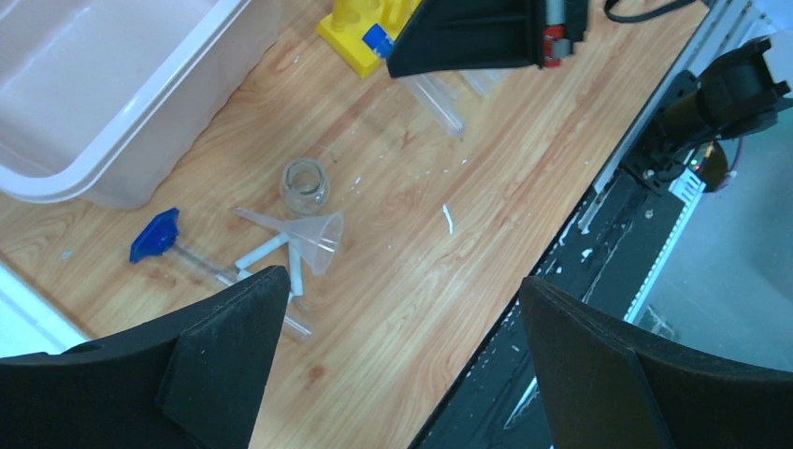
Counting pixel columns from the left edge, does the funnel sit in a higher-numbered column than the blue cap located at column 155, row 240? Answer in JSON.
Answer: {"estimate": "yes"}
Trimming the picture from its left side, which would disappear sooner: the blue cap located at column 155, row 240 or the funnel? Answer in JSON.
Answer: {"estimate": "the blue cap"}
